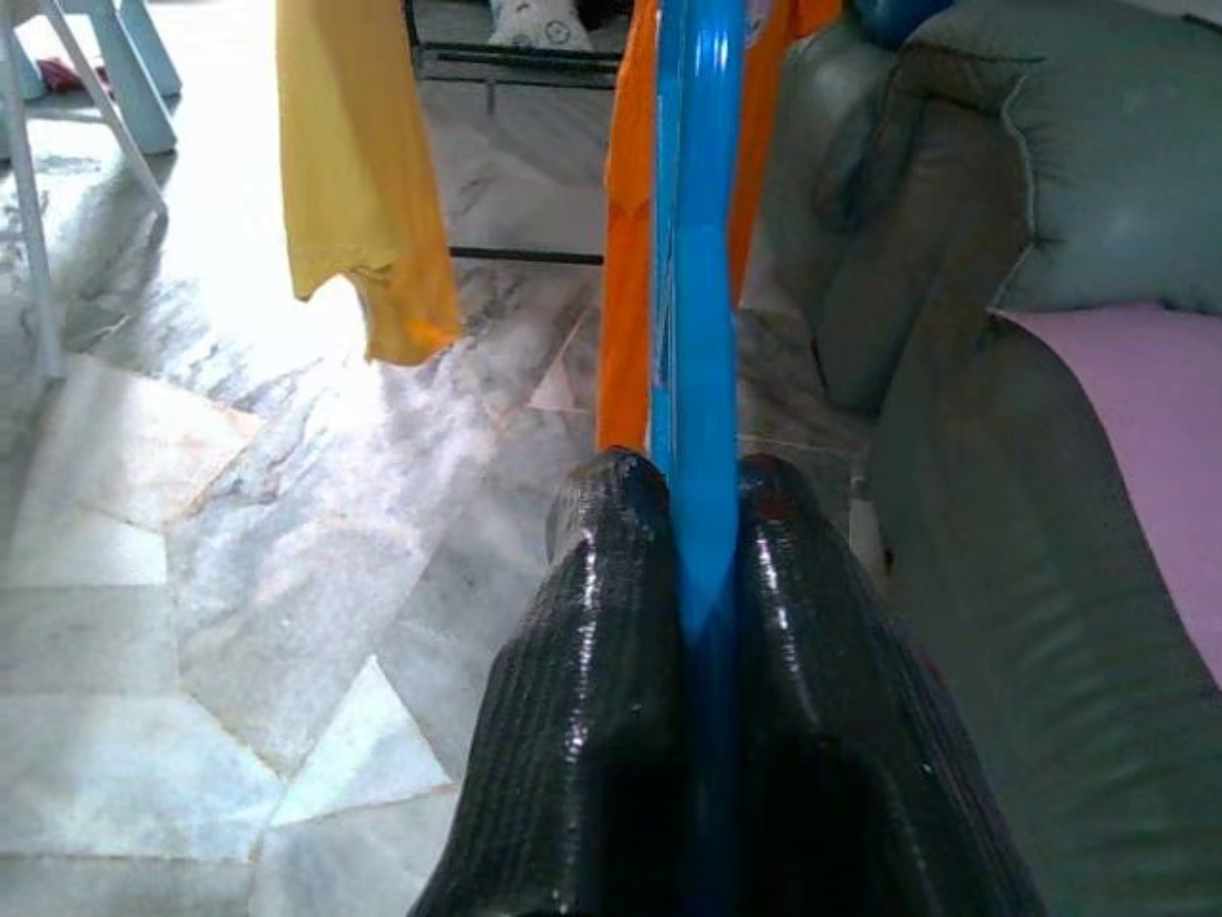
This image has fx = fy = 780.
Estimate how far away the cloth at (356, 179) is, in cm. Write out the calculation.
Physical size ≈ 14.8 cm
Opposite edges: (284, 193), (432, 166)
Apparent size = √((432 − 284)² + (193 − 166)²) = 150 px
Distance from the camera = focal length × physical size ÷ apparent size = 780 × 14.8 ÷ 150 = 77.0 cm
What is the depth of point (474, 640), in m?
0.865
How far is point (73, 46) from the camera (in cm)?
104.3
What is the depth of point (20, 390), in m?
1.033
